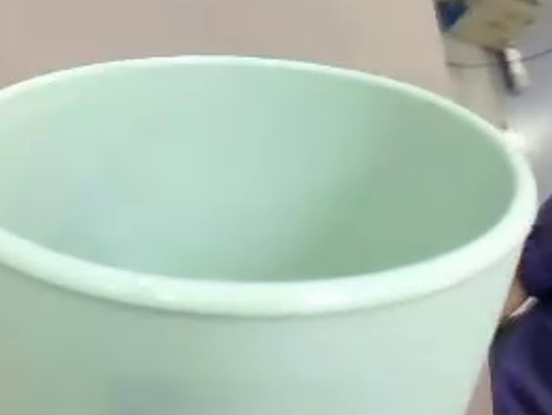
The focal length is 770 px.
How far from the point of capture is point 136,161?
126 mm

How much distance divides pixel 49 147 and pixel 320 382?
65 mm

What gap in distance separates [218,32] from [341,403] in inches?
20.84

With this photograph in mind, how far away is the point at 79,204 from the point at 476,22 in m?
2.199

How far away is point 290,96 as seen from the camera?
0.124 meters

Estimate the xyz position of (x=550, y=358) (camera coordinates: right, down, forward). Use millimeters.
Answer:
(216, 117, 564)

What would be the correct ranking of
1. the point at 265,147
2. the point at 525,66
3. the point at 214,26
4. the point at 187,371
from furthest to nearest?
the point at 525,66, the point at 214,26, the point at 265,147, the point at 187,371

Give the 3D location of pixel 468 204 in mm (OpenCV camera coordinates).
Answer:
(27, 0, 105)

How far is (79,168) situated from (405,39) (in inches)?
23.71

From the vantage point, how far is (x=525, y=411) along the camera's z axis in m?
0.553

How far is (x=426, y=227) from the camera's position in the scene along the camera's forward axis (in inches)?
4.49

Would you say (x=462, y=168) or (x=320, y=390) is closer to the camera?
(x=320, y=390)

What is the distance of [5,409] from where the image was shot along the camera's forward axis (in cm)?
8.1

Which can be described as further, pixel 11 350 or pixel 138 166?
pixel 138 166

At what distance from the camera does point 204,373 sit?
0.067 meters

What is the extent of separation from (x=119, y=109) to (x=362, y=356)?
0.224ft

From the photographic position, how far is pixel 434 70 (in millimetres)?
686

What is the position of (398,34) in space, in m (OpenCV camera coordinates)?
(0.115, -0.156, 0.684)

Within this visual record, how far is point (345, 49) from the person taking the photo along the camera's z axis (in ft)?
2.093

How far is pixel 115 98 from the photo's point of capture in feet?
0.392

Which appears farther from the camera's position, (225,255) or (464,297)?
(225,255)

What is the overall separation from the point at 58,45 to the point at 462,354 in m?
0.468

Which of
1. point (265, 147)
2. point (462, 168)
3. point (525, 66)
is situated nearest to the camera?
point (462, 168)
